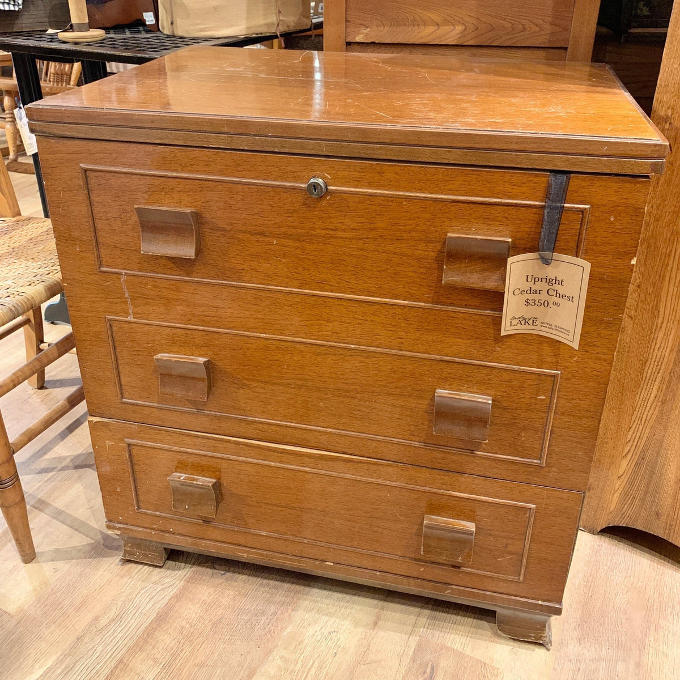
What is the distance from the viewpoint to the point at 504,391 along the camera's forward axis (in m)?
0.90

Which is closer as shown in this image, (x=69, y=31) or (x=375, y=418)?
(x=375, y=418)

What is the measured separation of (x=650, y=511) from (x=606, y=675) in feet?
1.11

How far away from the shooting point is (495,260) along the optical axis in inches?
31.7

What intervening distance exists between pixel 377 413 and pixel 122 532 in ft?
1.84

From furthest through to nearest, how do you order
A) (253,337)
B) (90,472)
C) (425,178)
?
(90,472), (253,337), (425,178)

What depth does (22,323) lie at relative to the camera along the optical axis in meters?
1.48

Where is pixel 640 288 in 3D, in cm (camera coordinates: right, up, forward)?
(50, 9, 110)

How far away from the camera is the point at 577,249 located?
0.79 meters

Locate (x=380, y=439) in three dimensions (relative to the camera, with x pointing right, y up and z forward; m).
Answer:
(0.06, -0.15, 0.98)

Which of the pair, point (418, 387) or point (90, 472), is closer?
point (418, 387)

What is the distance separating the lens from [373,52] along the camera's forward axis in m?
1.30

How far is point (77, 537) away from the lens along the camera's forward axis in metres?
1.28

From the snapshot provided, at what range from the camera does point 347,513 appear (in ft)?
3.47

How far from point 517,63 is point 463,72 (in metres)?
0.13

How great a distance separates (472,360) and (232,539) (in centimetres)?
55

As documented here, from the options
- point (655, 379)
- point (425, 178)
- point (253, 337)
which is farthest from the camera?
point (655, 379)

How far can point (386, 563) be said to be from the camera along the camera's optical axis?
1082mm

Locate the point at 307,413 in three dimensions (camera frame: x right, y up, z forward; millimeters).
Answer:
(-50, -112, 996)

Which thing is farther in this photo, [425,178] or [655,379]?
[655,379]

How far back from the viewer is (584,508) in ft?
4.29

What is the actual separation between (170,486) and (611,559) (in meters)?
0.84

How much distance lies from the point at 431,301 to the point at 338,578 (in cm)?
55
